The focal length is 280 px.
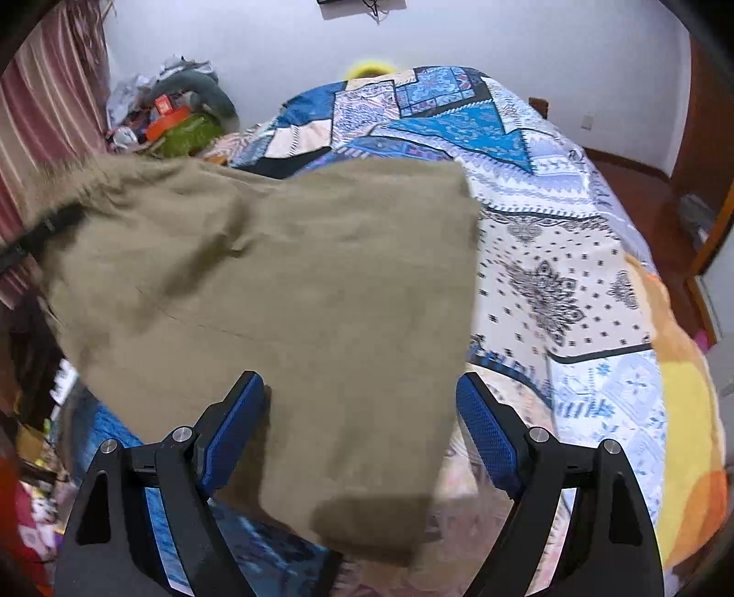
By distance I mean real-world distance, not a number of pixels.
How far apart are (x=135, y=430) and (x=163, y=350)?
4.6 centimetres

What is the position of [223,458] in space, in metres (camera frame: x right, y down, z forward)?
(-0.042, 0.046, 0.066)

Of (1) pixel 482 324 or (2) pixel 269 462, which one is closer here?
(2) pixel 269 462

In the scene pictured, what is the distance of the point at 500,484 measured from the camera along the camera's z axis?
62 mm

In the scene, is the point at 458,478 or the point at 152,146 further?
the point at 152,146

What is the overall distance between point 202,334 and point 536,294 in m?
0.284

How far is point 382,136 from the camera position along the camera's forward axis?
14.18 inches

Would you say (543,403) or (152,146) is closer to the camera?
(543,403)

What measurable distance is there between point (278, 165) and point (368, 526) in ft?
2.112

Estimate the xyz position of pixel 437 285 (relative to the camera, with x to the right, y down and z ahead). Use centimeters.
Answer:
(4.2, -0.8, 16.4)

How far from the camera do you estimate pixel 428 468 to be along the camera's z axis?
0.332 feet

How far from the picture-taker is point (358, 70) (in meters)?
1.154

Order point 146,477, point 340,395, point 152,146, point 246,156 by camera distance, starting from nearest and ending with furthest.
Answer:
point 146,477 < point 340,395 < point 246,156 < point 152,146

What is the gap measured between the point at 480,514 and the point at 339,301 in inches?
5.06

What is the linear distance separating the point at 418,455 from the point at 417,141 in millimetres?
389

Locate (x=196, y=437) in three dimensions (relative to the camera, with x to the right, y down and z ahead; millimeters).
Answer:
(-49, 40, 64)

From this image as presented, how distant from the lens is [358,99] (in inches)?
24.69

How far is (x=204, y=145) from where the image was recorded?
4.353 ft

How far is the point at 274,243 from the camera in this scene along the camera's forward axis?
7.08 inches

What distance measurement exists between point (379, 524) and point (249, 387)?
0.075 meters

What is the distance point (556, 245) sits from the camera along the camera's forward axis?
279mm

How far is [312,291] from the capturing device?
6.13 inches

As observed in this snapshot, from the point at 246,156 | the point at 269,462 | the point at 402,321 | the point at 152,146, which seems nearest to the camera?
the point at 269,462
